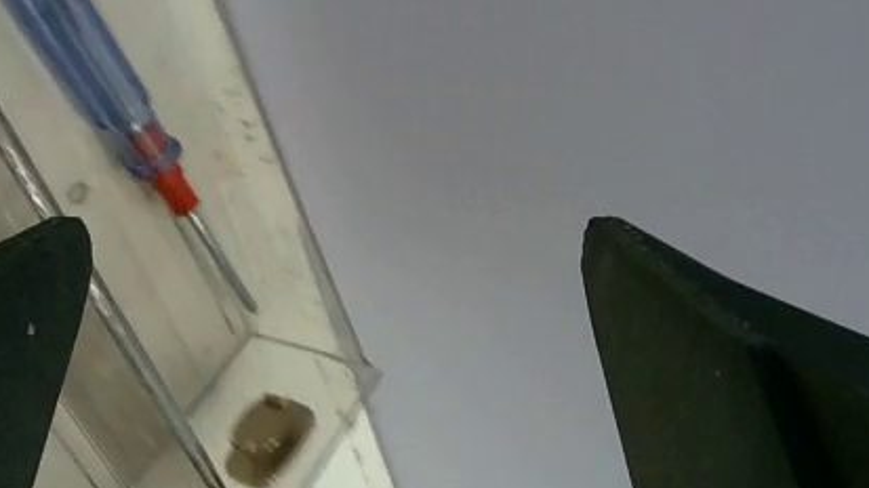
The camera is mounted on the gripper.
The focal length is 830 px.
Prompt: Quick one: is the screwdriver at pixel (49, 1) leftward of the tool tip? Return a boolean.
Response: True

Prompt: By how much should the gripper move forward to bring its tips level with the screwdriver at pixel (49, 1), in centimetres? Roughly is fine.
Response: 11

